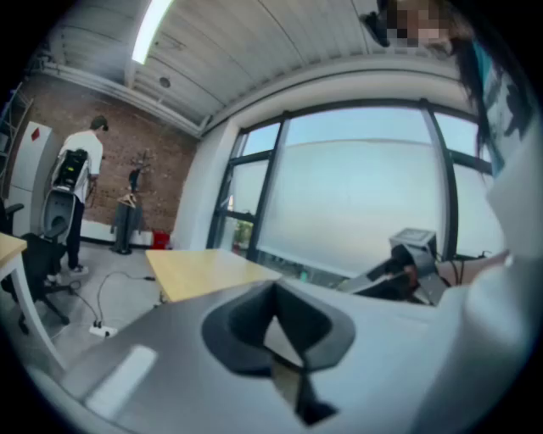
Is pixel 343,208 more distant from the camera than 2.3 meters? Yes or no?
No.
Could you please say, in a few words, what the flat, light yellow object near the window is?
A wooden-looking table top.
Tell me if pixel 327,272 is nearer to the camera than 0.7 meters. Yes or no?
No.
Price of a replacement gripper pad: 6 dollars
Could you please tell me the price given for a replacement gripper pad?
6 dollars
farther from camera: pixel 193,145 or the bench seen at 204,270?
Pixel 193,145.
Can you estimate how far pixel 295,253 is from the bench seen at 204,270?
0.843 meters.
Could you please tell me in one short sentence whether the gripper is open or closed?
The gripper appears to be open, with a gap between its dark jaws.
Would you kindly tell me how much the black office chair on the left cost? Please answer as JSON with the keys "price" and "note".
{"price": null, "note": "The chair's price can't be told from the photo."}
